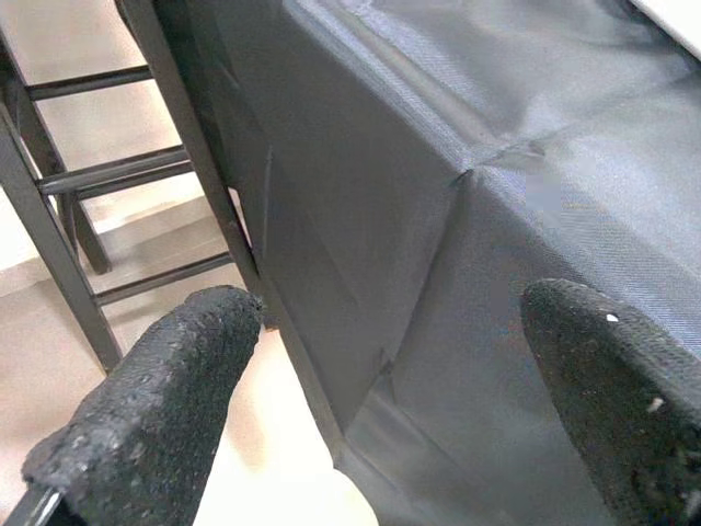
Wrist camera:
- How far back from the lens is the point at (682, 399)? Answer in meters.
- Its depth is about 0.060 m.
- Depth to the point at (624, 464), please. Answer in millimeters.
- 70 mm.
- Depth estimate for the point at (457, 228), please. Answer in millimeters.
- 171 mm or so.
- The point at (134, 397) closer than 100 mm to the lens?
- Yes.
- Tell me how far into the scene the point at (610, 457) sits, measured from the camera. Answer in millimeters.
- 74 mm, roughly.
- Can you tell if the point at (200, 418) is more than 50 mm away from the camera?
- Yes.
